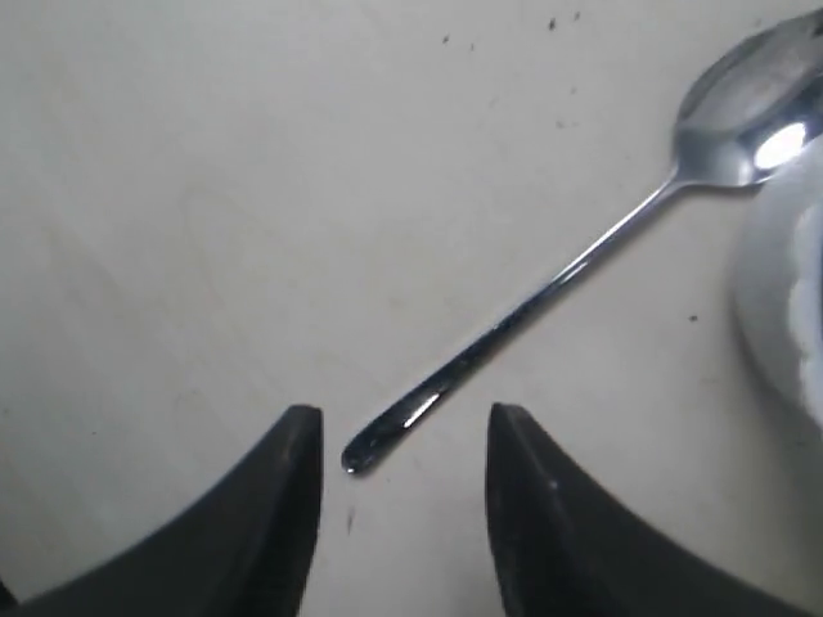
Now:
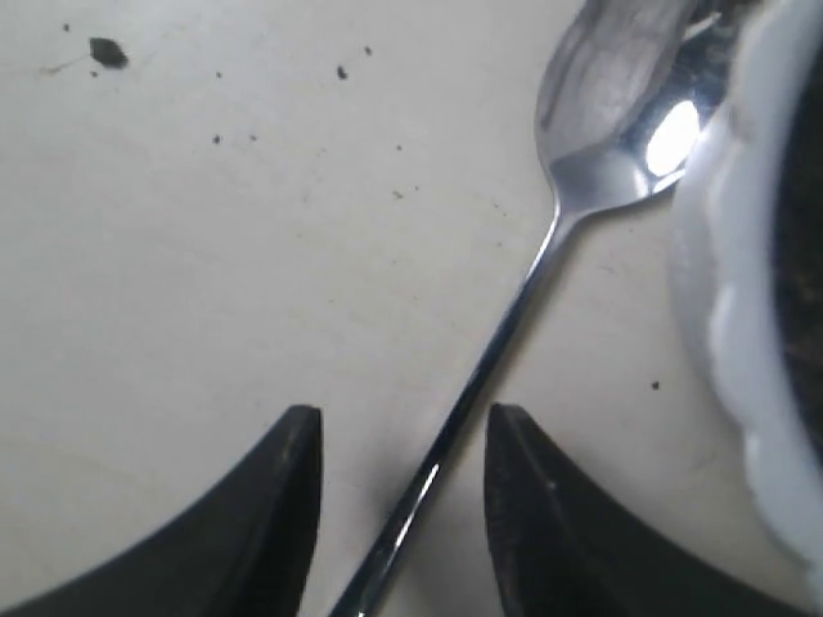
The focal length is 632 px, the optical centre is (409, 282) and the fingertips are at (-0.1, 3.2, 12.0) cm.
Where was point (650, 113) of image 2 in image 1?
[766, 127]
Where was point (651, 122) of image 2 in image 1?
[767, 131]
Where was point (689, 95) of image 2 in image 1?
[802, 120]
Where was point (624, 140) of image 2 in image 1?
[741, 140]
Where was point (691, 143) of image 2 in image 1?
[791, 156]
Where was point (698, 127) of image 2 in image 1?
[801, 145]
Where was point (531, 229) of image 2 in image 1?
[646, 182]
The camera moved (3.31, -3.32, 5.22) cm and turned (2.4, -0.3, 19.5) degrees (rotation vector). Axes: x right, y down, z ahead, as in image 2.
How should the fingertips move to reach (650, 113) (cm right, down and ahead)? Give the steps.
Match in image 1: (766, 127)
Lens distortion: small
Without the rotation = (766, 127) rotated by (-2.4, 0.3, -19.5) degrees = (698, 45)
Parallax in y = 45 - 113 = -68 px
Pixels from centre = 45 - 282 = -237 px
Depth = (focal length × move down - pixels from centre × move ahead) / parallax = (632 × (-3.32) - (-237) × 5.22) / (-68) = (-2098.24 - (-1237.14)) / (-68) = -861.1 / (-68) = 12.7 cm
Right of the camera = (x - centre x) × depth / focal length = (650 - 409) × 12.7 / 632 = 4.8 cm
Down from the camera = (y - centre y) × depth / focal length = (113 - 282) × 12.7 / 632 = -3.4 cm
From the fingertips = (right, down, depth) - fingertips = (4.8, -3.4, 12.7) - (-0.1, 3.2, 12.0) = (4.9, -6.6, 0.7) cm
Would closing now pinch that exact spot? no
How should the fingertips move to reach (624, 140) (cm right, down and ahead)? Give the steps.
Match in image 1: (741, 140)
Lens distortion: small
Without the rotation = (741, 140) rotated by (-2.4, 0.3, -19.5) degrees = (680, 65)
Parallax in y = 65 - 140 = -75 px
Pixels from centre = 65 - 282 = -217 px
Depth = (focal length × move down - pixels from centre × move ahead) / parallax = (632 × (-3.32) - (-217) × 5.22) / (-75) = (-2098.24 - (-1132.74)) / (-75) = -965.5 / (-75) = 12.9 cm
Right of the camera = (x - centre x) × depth / focal length = (624 - 409) × 12.9 / 632 = 4.4 cm
Down from the camera = (y - centre y) × depth / focal length = (140 - 282) × 12.9 / 632 = -2.9 cm
From the fingertips = (right, down, depth) - fingertips = (4.4, -2.9, 12.9) - (-0.1, 3.2, 12.0) = (4.5, -6.1, 0.9) cm
Would closing now pinch that exact spot? no
